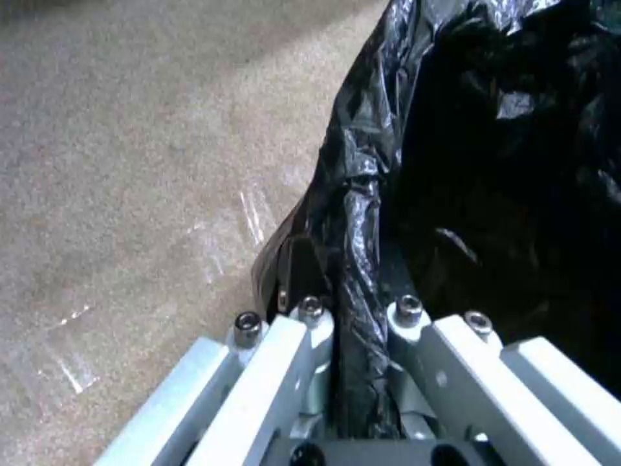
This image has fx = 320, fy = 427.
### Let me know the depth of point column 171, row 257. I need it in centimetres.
33.3 cm

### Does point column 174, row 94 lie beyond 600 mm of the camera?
no

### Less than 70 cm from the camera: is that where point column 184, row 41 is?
yes

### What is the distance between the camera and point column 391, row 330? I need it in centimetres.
9.5 cm

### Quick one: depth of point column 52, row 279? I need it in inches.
12.5 in

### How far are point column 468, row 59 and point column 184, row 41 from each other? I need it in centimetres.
37.3 cm

